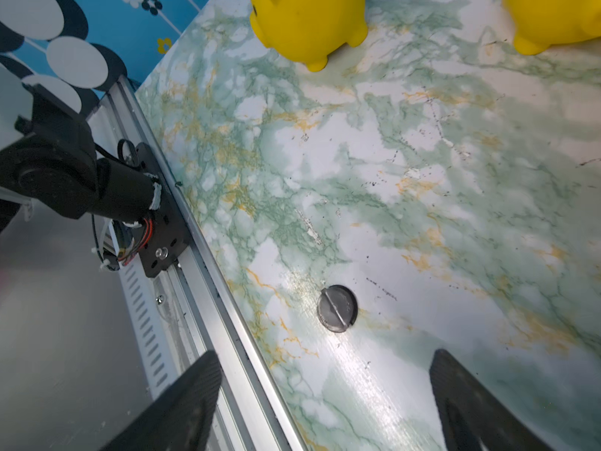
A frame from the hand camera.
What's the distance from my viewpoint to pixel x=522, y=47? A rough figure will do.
19 cm

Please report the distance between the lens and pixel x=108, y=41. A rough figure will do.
46 cm

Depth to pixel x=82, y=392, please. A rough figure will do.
32 cm

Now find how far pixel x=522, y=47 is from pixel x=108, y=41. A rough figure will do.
60 cm

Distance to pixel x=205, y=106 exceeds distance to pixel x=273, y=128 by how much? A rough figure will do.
7 cm

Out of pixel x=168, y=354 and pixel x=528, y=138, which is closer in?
pixel x=528, y=138

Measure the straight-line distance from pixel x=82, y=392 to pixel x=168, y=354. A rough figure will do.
14 cm

